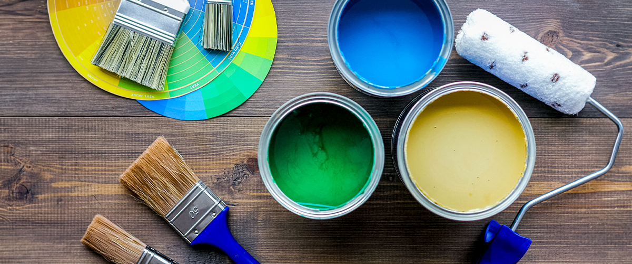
Is pixel <545, 165> more distant from the camera than 20 centimeters?
yes
Depth estimate for the metal roller rod @ <580, 180>, please. Report lengths in centimetres.
about 40.8 centimeters
What's the z-distance of the white roller sleeve @ <524, 62> from the camera? Report lengths in centimetres.
about 37.8 centimeters
i need the depth for the open paint can @ <464, 150>
Report lengths in centimetres.
about 36.9 centimeters
Is the silver metal can @ <408, 123> located more distant from the camera compared to pixel <620, 62>?
no
Determine whether the green paint can @ <321, 156> is located at a distance greater than 55 centimeters from the camera.
no
Estimate the distance that separates the metal roller rod @ <580, 180> and pixel <515, 218>. Report lengths in centimetres.
about 7.3 centimeters
